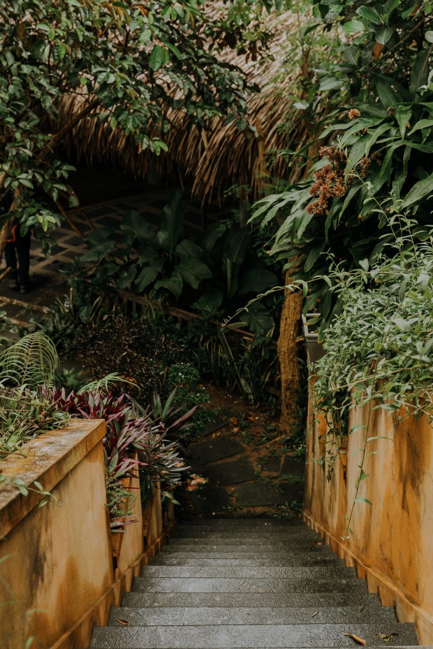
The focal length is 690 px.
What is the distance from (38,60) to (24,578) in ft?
12.6

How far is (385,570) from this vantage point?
304 cm

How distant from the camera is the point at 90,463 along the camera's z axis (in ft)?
9.05

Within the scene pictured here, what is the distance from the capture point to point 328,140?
5066 mm

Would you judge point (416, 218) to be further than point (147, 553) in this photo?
No

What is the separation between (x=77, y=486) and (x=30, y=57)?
11.3 feet

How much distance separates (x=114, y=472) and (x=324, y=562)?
1.38 metres

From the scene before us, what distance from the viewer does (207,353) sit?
7257mm

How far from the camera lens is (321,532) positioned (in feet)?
15.7

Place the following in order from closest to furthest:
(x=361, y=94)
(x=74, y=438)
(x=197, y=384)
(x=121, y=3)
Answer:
(x=74, y=438) < (x=361, y=94) < (x=121, y=3) < (x=197, y=384)

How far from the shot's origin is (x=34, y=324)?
25.1ft

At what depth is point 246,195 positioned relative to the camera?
6.66m

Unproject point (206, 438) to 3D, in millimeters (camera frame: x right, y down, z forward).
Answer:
(-95, 1087, 6611)

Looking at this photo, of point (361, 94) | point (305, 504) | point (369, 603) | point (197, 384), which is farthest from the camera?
point (197, 384)

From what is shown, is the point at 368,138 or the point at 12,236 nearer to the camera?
the point at 368,138

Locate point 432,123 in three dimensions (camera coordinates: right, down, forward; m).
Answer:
(1.00, -0.93, 3.13)

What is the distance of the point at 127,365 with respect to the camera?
5.78m

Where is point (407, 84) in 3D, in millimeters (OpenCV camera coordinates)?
(1077, -1354, 3817)

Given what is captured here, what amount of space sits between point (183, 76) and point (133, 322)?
2.34 meters

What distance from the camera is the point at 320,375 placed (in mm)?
3128

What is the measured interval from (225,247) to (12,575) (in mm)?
5736

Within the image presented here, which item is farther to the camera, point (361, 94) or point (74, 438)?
point (361, 94)

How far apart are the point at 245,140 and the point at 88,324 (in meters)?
2.58
